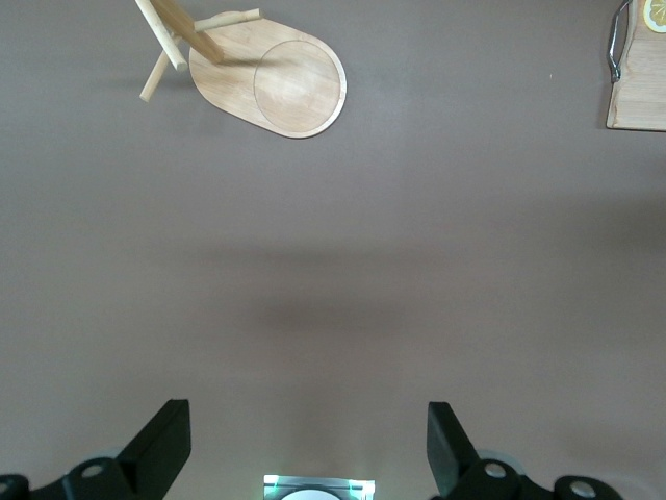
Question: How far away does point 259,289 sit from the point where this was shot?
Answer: About 62.5cm.

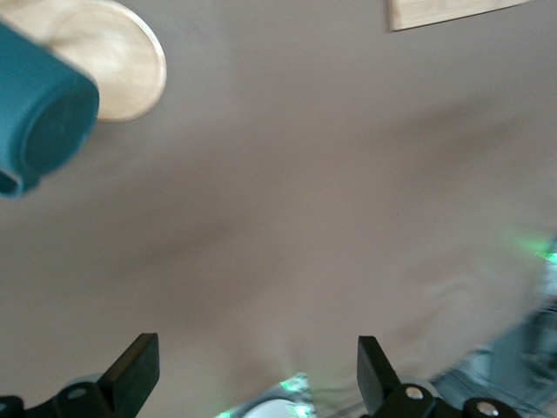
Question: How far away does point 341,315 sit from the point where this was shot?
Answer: About 72.0cm.

